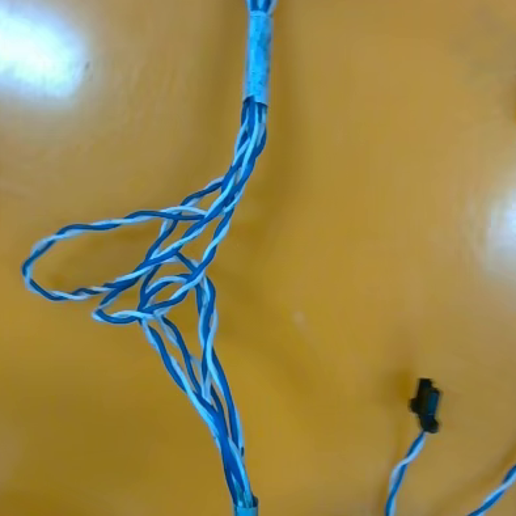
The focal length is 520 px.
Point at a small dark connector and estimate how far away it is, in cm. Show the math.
Pixel: (424, 404)
Edges: (423, 429), (427, 378)
Size in the image = √((427 − 423)² + (429 − 378)²) = 51 px
Real size ≈ 1.3 cm
Distance from the camera = focal length × real size / size in the image = 520 × 1.3 / 51 = 13.3 cm
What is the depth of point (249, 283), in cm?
13.3
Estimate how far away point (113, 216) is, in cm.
13.1
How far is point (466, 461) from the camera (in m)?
0.142
